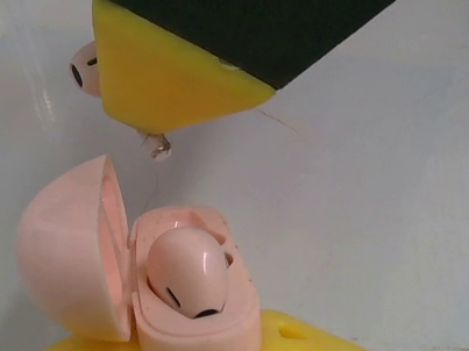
If this photo were mirrored side-to-side, on which side of centre would the pale pink charging case @ (x=82, y=265) be: right or left?
=> Right.
Where, right or left, would the pale pink charging case @ (x=82, y=265) be in a left-right mirrored copy of the picture?
=> Right.
